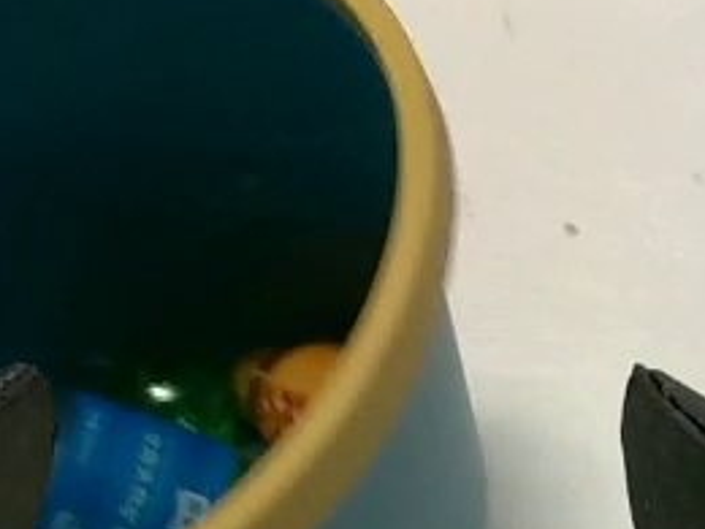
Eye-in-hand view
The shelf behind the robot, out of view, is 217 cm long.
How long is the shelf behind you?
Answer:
The shelf is 217 cm long.
How far into the scene is point (150,88), counting from the camera in metres? Leave out the unit.
Answer:
0.395
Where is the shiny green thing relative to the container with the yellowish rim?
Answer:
inside it, at the bottom
Checking: how far is point (424,242) from my camera right now in metres? Leave out the unit.
Answer:
0.246
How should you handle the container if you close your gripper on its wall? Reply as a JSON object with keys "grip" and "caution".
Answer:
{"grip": "close one finger inside and one outside the wall, near the rim", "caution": "keep it upright so the contents don't spill out"}
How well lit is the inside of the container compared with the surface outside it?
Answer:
The inside is mostly in deep shadow, while the surface outside is bright.
Is the point near (123,478) or is point (115,256) the farther one from the camera?
Answer:
point (115,256)
